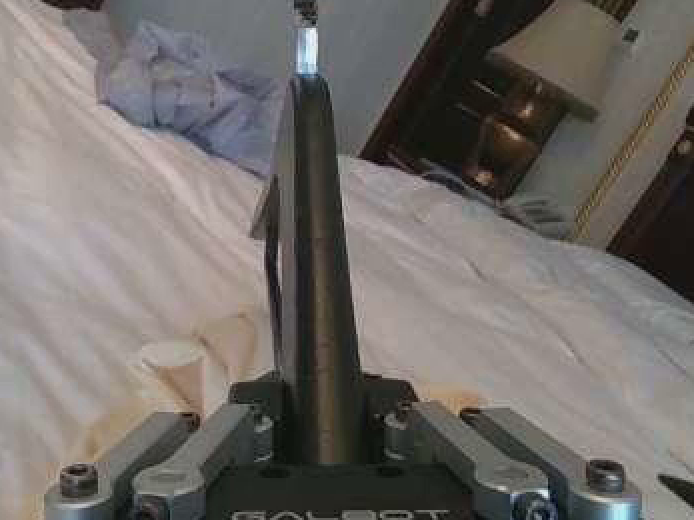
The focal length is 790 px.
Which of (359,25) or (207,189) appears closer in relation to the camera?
(207,189)

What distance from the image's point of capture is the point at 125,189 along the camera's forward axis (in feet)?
2.415

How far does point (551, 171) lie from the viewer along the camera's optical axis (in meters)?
2.952

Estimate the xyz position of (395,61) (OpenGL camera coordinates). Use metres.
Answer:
(0.238, 1.002, -3.943)

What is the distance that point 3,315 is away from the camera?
0.453 m

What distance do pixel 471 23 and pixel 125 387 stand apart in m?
3.663

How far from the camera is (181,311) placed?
593 mm

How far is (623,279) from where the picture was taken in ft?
6.745

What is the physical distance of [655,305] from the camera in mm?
1933

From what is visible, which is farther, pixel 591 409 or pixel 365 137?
pixel 365 137

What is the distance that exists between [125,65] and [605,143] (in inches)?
83.13

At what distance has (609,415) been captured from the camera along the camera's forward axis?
1.000m

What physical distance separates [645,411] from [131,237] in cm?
74.4

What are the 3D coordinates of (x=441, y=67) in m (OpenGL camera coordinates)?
(0.459, 0.953, -3.884)

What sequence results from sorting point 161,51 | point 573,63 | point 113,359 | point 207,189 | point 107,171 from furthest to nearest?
point 573,63, point 161,51, point 207,189, point 107,171, point 113,359

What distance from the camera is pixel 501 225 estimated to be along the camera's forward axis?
1.756 metres

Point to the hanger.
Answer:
(311,247)

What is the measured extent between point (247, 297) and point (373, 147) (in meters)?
3.409
